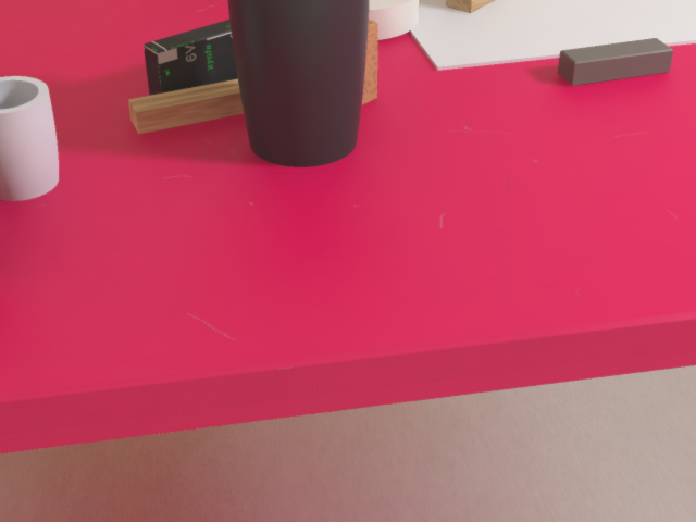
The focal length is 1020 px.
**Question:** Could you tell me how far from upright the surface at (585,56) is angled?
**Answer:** 88°

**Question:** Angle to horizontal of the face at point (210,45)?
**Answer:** 90°

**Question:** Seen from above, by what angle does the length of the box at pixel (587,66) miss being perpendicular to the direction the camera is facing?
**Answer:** 17°

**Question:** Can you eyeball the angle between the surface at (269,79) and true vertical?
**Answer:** 4°

